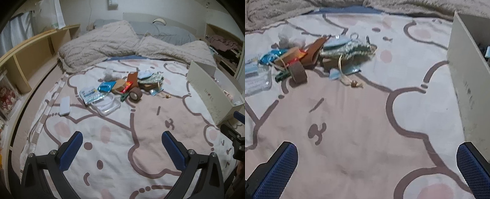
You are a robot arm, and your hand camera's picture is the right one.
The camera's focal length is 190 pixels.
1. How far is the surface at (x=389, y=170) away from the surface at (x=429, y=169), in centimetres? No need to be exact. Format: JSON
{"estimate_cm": 5}
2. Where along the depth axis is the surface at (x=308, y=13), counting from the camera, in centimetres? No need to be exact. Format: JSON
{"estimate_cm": 60}
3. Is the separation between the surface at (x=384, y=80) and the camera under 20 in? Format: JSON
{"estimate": true}
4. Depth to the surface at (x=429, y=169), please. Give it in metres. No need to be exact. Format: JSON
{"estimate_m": 0.23}
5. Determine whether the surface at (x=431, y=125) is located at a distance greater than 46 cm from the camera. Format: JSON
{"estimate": false}
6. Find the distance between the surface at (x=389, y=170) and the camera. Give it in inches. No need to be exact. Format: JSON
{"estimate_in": 9}
